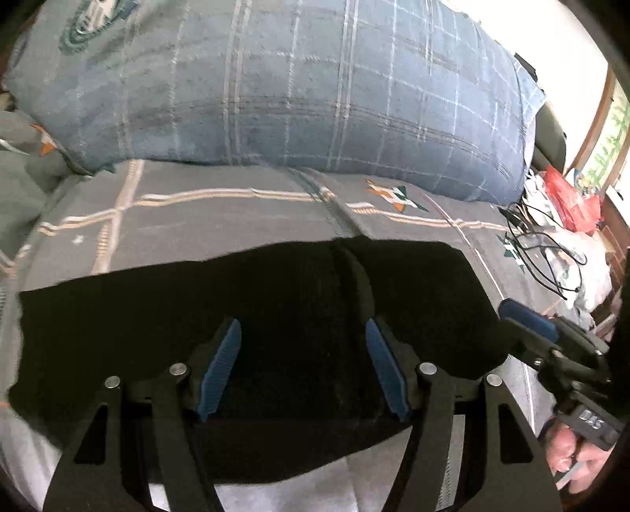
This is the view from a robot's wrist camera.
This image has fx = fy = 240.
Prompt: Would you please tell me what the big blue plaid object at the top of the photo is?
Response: It is a pillow.

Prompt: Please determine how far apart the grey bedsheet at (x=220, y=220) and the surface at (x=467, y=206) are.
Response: 47.4 centimetres

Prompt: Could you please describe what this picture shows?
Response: A two-fingered gripper is held over a dark piece of folded fabric on a bed, with a pillow behind it and a second gripper device and some clutter at the right.

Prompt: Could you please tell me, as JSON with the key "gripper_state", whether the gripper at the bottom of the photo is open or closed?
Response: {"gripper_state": "open"}

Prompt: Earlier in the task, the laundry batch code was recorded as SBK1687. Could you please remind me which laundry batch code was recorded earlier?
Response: The laundry batch code recorded earlier was SBK1687.

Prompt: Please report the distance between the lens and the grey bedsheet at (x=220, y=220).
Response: 22.0 centimetres

